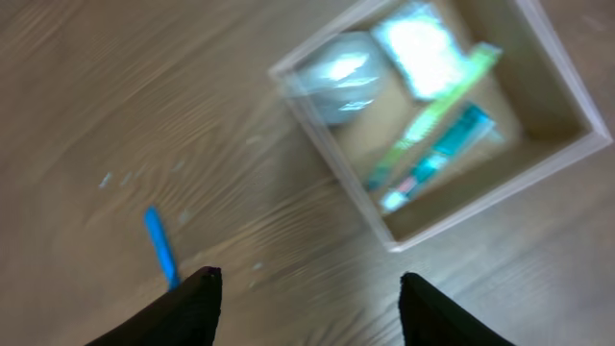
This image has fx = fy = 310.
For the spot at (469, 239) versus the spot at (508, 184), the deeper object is the spot at (469, 239).
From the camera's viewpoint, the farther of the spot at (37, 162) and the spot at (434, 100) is the spot at (37, 162).
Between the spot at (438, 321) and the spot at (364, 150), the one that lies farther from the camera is the spot at (364, 150).
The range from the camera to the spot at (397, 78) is 345mm.
